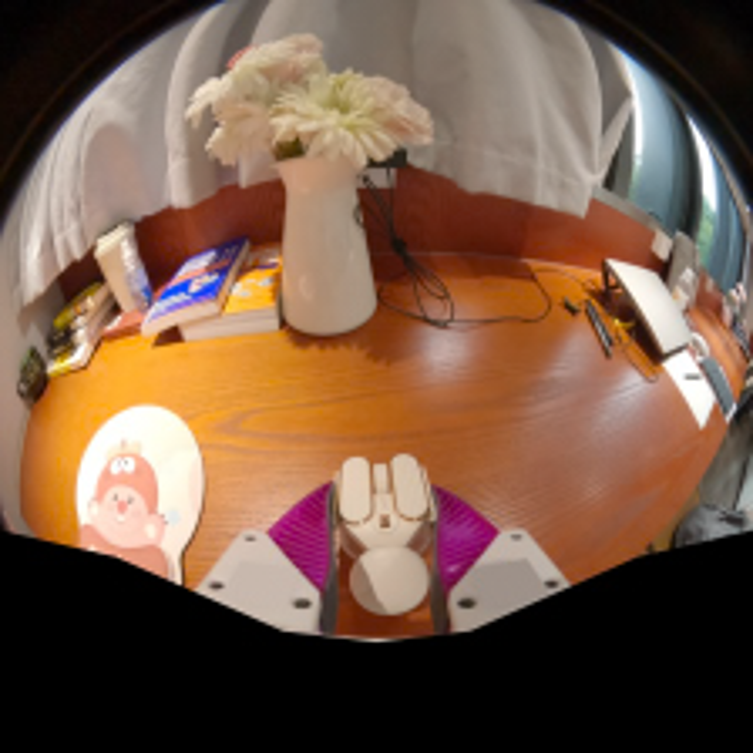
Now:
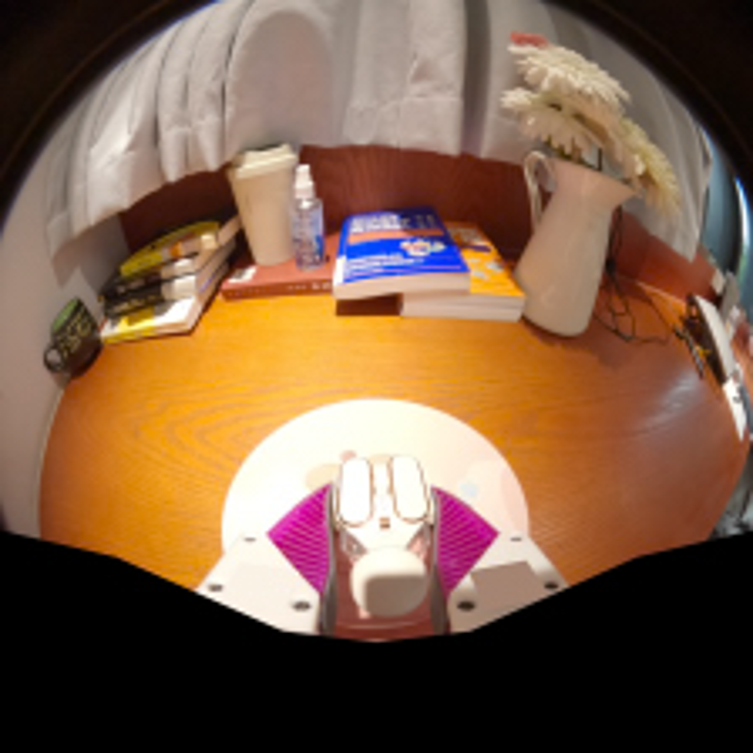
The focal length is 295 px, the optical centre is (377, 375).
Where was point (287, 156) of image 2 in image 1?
[119, 234]
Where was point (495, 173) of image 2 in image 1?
hidden
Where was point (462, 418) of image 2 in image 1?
[186, 421]
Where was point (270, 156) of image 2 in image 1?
[109, 238]
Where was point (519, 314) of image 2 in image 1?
[277, 322]
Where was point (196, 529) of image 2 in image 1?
[71, 484]
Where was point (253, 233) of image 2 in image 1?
[115, 292]
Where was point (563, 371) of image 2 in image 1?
[302, 372]
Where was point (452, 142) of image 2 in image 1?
[187, 198]
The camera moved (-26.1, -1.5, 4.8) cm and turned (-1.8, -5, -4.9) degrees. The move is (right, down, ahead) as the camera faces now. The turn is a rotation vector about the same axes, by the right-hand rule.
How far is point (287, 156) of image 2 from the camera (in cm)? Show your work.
Same point in image 1: (119, 234)
Lens distortion: too large to triangulate
Estimated depth ≈ 25.4 cm
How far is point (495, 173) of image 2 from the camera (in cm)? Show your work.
Same point in image 1: hidden, so can't triangulate
Estimated depth ≈ 35.9 cm
